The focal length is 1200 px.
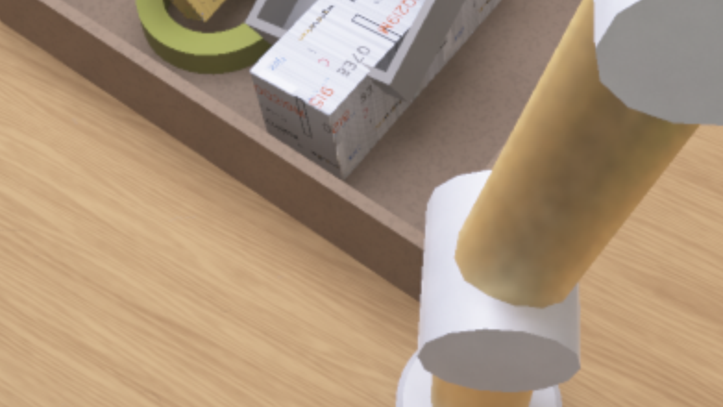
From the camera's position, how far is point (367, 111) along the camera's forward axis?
0.80 metres

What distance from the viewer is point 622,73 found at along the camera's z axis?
0.35 metres

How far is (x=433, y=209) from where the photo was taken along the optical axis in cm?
57.7

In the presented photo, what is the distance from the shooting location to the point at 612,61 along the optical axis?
351mm

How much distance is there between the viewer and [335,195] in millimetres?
739

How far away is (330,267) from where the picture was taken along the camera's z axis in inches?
31.31

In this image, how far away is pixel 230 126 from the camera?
2.512 feet

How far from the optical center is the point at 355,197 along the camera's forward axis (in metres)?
0.73
